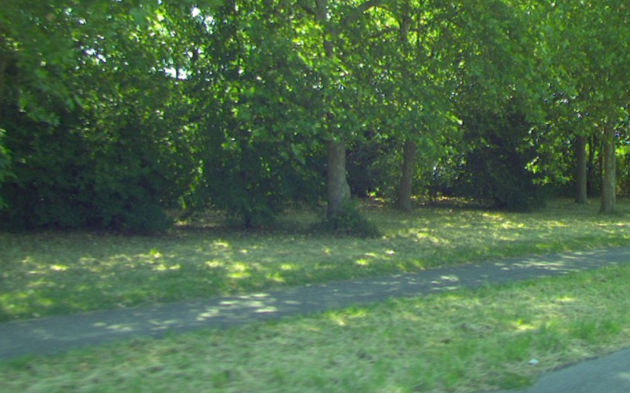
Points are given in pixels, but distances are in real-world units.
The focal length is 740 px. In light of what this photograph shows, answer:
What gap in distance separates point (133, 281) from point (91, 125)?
5112 mm

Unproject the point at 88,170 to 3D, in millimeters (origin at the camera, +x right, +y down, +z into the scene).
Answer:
(-5305, -597, 17270)

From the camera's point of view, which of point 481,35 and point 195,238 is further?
point 195,238

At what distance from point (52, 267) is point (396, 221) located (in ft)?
43.6

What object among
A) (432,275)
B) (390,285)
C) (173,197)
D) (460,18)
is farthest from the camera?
(173,197)

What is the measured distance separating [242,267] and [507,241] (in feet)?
25.6

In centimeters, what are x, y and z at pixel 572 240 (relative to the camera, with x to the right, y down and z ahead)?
(648, 105, 1864)

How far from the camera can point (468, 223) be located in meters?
24.2

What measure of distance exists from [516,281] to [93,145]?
10.5 metres

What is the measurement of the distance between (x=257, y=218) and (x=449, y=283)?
873 cm

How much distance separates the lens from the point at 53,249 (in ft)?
51.5

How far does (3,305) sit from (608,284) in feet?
26.5

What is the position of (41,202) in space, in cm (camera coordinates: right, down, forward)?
(-660, 13, 1782)

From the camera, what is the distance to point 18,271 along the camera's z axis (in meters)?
12.4

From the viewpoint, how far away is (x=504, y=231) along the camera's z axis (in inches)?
798

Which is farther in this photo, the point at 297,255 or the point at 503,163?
the point at 503,163

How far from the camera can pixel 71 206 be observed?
18158 millimetres

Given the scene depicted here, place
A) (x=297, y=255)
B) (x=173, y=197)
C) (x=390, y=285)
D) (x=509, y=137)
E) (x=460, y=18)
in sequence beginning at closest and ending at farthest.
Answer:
(x=390, y=285) < (x=297, y=255) < (x=460, y=18) < (x=173, y=197) < (x=509, y=137)

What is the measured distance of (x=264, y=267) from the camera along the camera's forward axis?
13009mm

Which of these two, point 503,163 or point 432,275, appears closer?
point 432,275

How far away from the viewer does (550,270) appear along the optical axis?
13.4 metres

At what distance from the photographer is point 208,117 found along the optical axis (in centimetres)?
2036

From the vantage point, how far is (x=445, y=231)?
19.7 m
